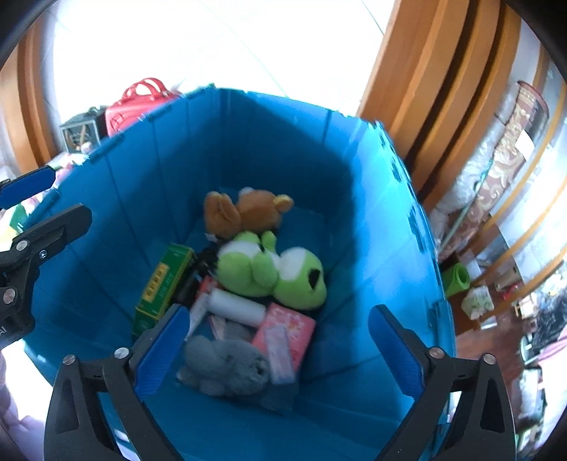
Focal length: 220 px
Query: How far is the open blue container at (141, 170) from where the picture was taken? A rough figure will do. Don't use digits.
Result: twenty-seven centimetres
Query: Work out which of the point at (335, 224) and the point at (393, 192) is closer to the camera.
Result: the point at (393, 192)
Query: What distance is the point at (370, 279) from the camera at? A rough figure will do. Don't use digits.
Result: twenty-five centimetres
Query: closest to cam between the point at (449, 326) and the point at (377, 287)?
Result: the point at (449, 326)
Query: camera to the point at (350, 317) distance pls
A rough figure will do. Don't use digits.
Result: twenty-seven centimetres
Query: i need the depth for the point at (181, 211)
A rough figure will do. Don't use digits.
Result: forty-three centimetres
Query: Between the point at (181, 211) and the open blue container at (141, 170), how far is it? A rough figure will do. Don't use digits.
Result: sixteen centimetres
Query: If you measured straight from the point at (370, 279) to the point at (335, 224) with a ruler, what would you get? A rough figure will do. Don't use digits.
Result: twenty-four centimetres
